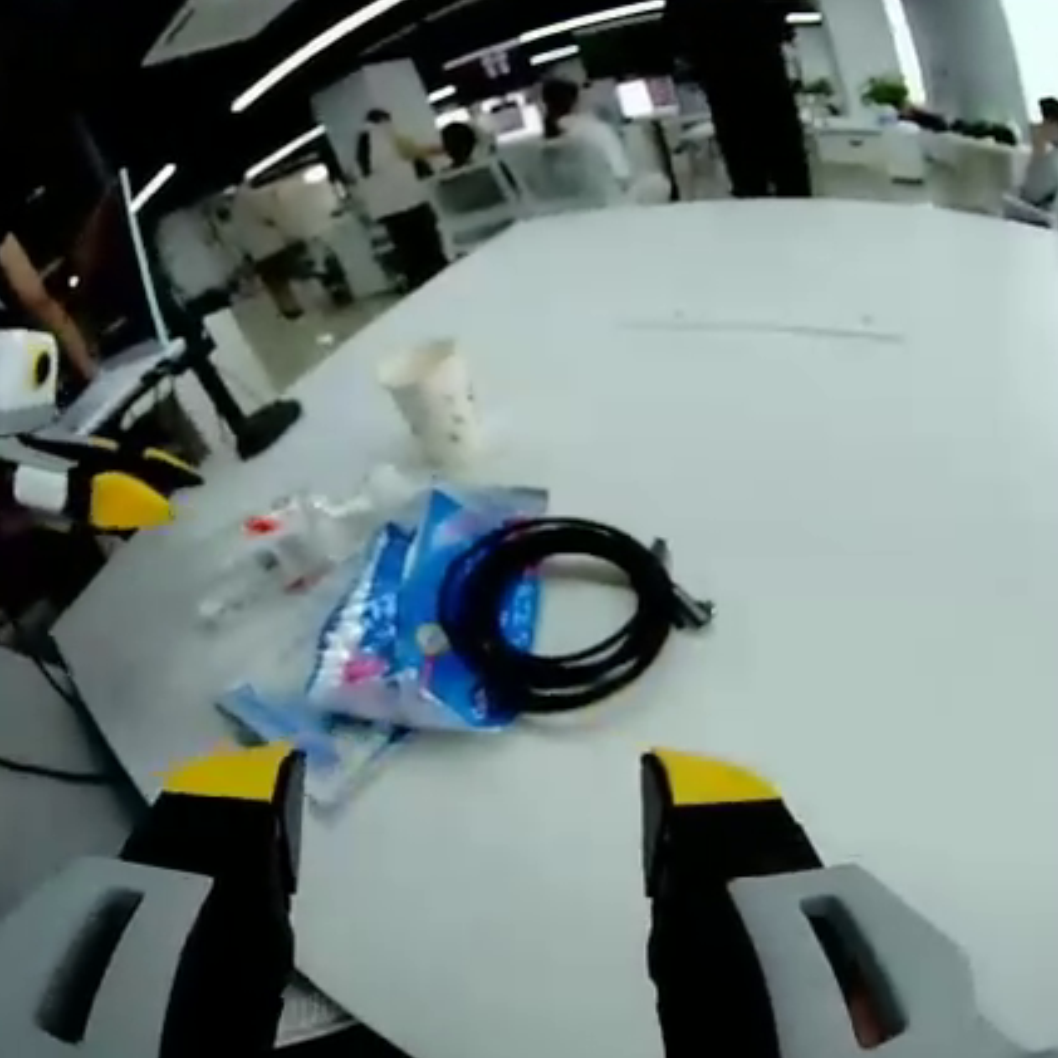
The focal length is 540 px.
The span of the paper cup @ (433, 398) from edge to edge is 0.052 metres.
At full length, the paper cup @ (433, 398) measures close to 0.099 metres.
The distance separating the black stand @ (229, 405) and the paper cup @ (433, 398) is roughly 0.538 metres.
